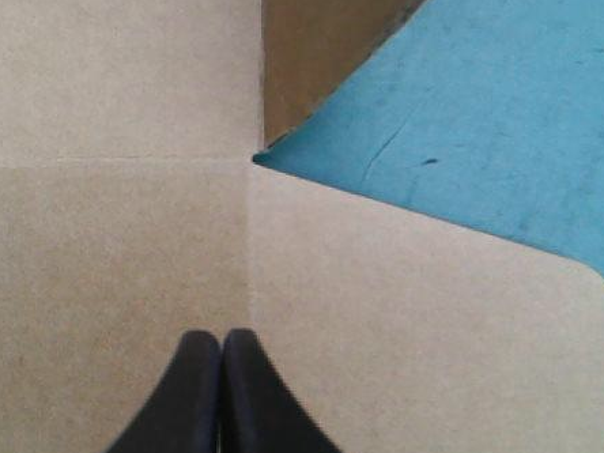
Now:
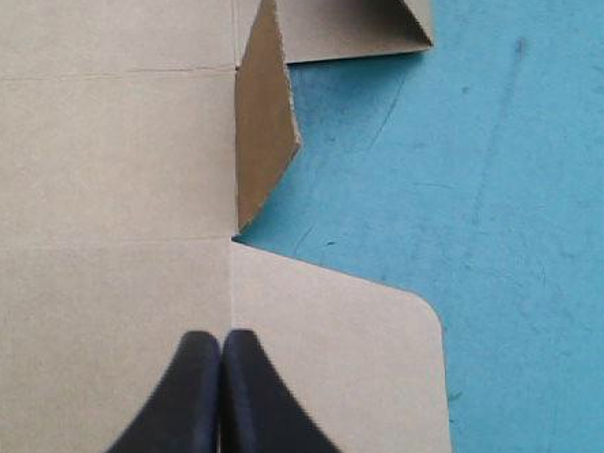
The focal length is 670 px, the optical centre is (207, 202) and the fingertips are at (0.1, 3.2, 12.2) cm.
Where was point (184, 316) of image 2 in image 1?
[167, 292]
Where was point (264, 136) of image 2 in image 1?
out of view
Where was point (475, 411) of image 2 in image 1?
out of view
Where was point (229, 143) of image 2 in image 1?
out of view
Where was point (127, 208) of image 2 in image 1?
[63, 96]
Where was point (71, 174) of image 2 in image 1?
out of view
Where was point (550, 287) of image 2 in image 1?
out of view
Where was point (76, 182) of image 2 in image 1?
out of view
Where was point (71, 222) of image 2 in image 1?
out of view
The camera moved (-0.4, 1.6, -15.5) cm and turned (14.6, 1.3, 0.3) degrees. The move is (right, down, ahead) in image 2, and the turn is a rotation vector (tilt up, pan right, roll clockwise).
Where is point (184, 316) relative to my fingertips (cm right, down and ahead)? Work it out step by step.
Match in image 1: (167, 292)
Lens distortion: small
Without the rotation = (167, 292) rotated by (-14.6, -1.3, -0.3) degrees = (149, 477)
Disparity in y = 477 − 316 = 161 px
Pixels from centre = 477 − 202 = 275 px
Depth = (focal length × move down − pixels from centre × move ahead) / disparity = (670 × 1.6 − 275 × (-15.5)) / 161 = (1072 − (-4262.5)) / 161 = 5334.5 / 161 = 33.1 cm
Right of the camera = (x − centre x) × depth / focal length = (184 − 207) × 33.1 / 670 = -1.1 cm
Down from the camera = (y − centre y) × depth / focal length = (316 − 202) × 33.1 / 670 = 5.6 cm
From the fingertips = (right, down, depth) − fingertips = (-1.1, 5.6, 33.1) − (0.1, 3.2, 12.2) = (-1.2, 2.4, 20.9) cm
Between the fingers? no
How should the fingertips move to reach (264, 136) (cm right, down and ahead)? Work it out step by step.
Match in image 1: out of view, so can't triangulate
Depth ≈ 29.9 cm
Right of the camera = (x − centre x) × depth / focal length = (264 − 207) × 29.9 / 670 = 2.5 cm
Down from the camera = (y − centre y) × depth / focal length = (136 − 202) × 29.9 / 670 = -2.9 cm
From the fingertips = (right, down, depth) − fingertips = (2.5, -2.9, 29.9) − (0.1, 3.2, 12.2) = (2.4, -6.1, 17.7) cm
Between the fingers? no
